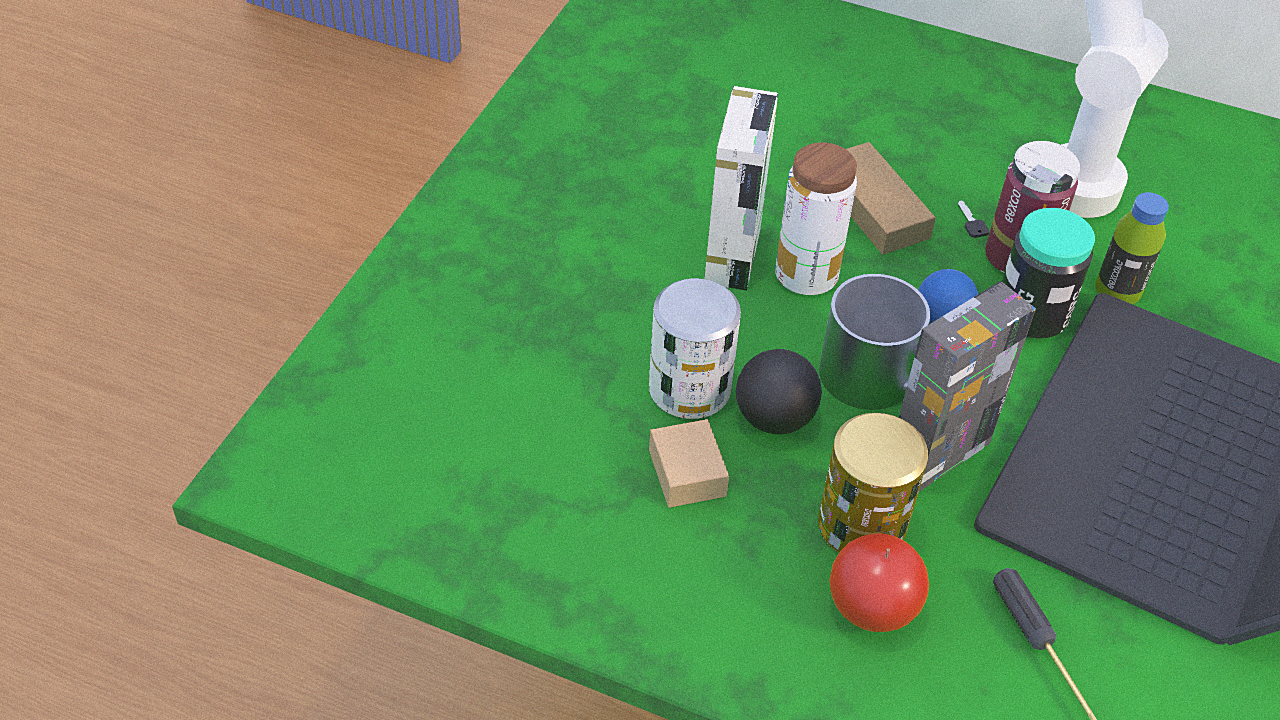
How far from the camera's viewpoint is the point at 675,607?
1.21m

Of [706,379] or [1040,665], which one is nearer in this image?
[1040,665]

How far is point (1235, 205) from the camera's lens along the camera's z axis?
1550 mm

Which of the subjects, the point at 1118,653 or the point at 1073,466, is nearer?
the point at 1118,653

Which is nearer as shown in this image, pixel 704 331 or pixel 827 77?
pixel 704 331

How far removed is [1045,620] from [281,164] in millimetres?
1822

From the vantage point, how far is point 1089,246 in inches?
52.76

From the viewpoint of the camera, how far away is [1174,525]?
1.26 metres

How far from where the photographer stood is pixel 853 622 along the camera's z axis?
117.3 centimetres

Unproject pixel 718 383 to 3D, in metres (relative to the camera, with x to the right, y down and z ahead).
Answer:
(0.068, 0.020, 1.304)

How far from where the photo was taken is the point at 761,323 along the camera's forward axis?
4.643 feet

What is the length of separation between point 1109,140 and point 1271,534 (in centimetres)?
42.8

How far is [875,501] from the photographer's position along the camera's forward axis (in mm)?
1175

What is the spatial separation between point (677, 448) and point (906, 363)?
21.7 cm

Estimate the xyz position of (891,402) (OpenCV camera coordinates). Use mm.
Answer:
(225, 38, 1348)

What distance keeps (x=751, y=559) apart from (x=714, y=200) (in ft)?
1.10

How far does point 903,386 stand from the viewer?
134.0 centimetres
